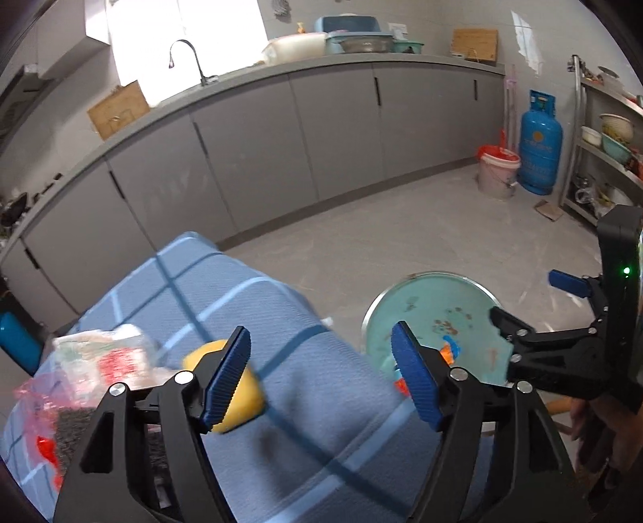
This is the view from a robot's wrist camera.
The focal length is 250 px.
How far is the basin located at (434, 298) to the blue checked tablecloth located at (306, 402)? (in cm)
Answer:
about 28.5 centimetres
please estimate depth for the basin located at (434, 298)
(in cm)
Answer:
about 36.5 centimetres
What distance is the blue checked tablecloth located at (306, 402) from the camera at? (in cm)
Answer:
about 16.4 centimetres
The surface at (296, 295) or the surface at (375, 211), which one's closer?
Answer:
the surface at (296, 295)
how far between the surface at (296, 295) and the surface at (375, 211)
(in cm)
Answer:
about 100.8 centimetres
